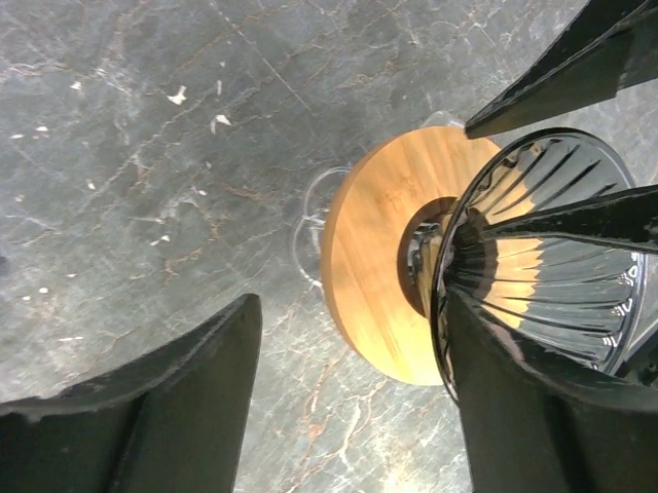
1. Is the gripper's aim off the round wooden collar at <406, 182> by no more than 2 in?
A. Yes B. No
A
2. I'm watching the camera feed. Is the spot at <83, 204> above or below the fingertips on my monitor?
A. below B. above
B
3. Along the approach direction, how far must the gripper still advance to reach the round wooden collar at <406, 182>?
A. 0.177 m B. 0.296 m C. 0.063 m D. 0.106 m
C
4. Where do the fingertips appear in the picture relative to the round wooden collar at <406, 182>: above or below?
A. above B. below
B
